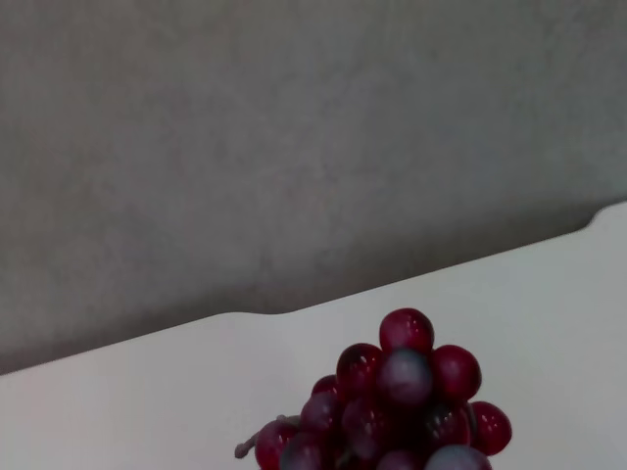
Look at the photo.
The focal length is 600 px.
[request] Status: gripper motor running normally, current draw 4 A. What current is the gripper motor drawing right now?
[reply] The gripper motor is drawing 4 A.
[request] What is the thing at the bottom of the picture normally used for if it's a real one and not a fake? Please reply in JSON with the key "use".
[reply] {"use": "eating as fruit"}
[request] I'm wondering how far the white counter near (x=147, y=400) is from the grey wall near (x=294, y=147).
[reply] 8.4 in.
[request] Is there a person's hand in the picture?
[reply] No, there isn't.
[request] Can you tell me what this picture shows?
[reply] A bunch of dark red grapes, real or artificial, rests on a white surface with a plain grey area behind it.
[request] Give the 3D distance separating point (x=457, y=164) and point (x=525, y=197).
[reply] 3.8 in.
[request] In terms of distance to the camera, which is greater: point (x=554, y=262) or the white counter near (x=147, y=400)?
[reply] Point (x=554, y=262).
